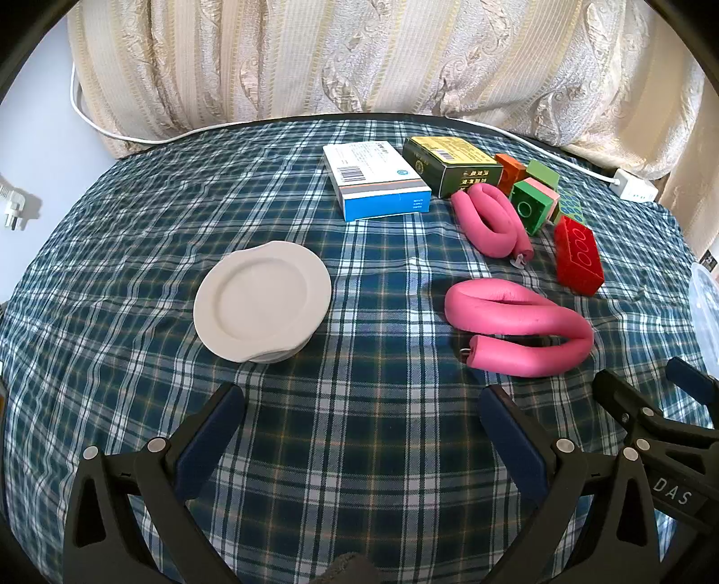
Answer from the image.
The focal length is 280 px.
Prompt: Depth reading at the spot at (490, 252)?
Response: 16.0 cm.

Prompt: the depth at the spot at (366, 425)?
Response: 10.6 cm.

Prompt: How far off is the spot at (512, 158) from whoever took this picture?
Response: 20.7 cm.

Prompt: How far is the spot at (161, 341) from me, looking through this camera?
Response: 12.6 cm.

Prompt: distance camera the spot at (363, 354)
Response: 12.6 cm.

